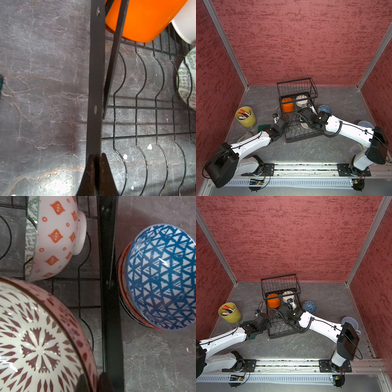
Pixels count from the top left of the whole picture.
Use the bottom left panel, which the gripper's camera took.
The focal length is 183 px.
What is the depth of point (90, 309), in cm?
27.0
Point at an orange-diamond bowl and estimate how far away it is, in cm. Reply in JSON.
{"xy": [56, 230], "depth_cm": 16.3}
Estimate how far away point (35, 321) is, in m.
0.13
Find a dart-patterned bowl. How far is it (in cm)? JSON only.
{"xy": [3, 356], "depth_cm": 13.9}
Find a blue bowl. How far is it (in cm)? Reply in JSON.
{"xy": [168, 277], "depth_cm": 26.0}
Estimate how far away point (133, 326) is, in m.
0.29
